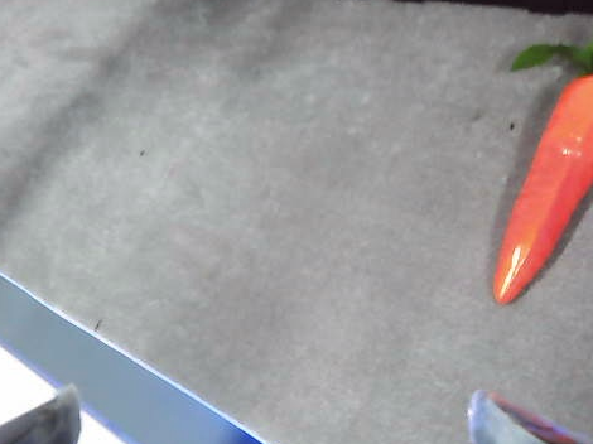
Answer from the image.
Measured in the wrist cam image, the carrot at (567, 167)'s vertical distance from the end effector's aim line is 2.6 cm up.
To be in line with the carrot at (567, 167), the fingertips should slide 15.8 cm right.
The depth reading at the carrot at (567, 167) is 31.4 cm.
